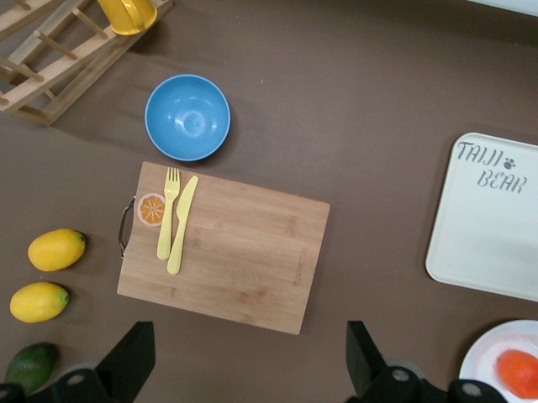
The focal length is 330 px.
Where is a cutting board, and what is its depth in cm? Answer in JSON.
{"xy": [253, 237], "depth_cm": 55.9}
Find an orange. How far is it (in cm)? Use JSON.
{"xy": [150, 210], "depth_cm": 55.4}
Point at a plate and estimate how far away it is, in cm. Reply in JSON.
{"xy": [516, 335], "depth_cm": 56.8}
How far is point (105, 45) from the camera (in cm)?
50.9
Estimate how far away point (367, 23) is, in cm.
55.5
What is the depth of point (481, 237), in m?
0.57
